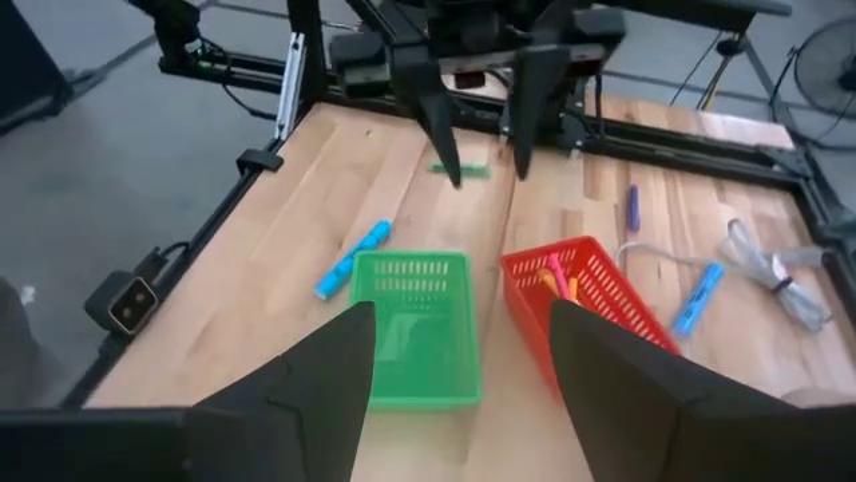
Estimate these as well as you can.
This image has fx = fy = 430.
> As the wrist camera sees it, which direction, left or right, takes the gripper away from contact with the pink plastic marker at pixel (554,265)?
Left.
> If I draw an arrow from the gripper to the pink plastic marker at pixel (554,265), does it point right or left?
Right.
